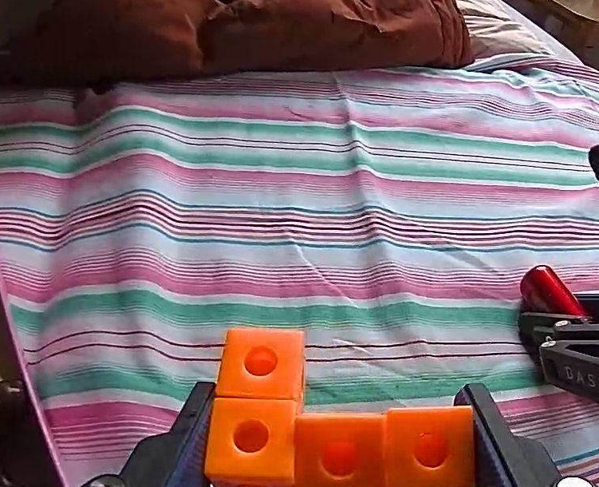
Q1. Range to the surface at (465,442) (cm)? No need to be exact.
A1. 10 cm.

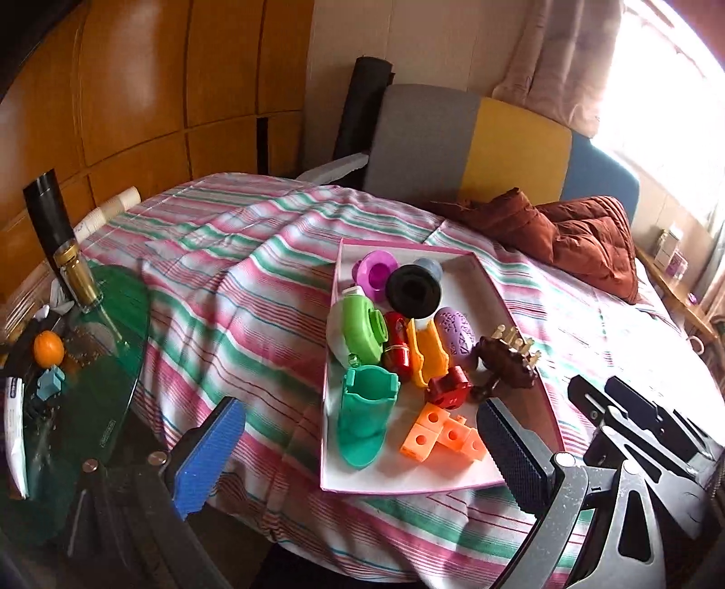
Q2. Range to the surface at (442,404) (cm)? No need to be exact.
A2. 20 cm.

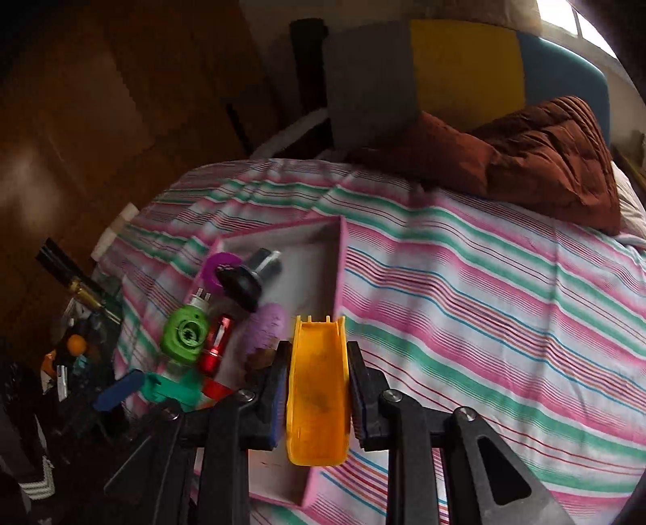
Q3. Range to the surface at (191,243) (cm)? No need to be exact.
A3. 40 cm.

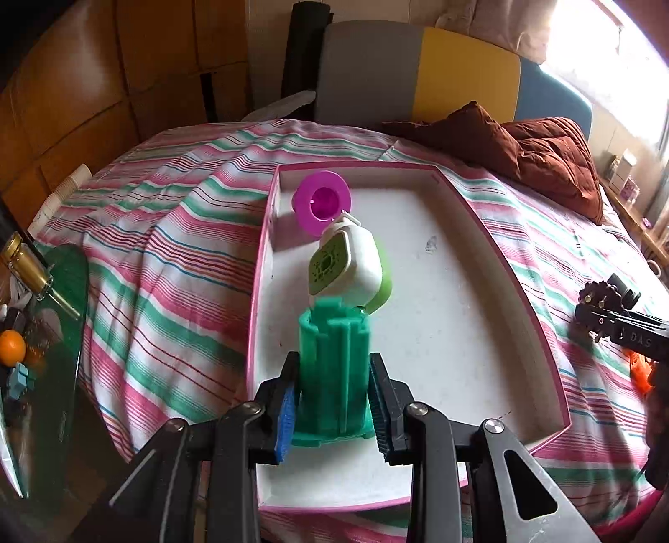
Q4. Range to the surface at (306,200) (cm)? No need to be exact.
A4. 20 cm.

